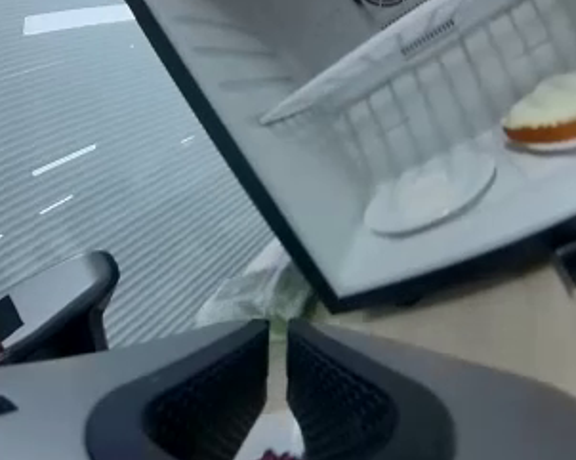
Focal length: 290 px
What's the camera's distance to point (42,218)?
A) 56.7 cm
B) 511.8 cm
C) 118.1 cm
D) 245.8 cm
A
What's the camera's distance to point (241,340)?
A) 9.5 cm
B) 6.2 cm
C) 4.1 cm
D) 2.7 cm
A
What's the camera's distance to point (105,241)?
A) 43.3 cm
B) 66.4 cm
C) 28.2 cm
B
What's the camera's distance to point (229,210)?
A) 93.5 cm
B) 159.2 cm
A
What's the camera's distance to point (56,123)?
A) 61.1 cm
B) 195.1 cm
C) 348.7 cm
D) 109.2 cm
A
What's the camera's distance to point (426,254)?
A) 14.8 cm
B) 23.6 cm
B
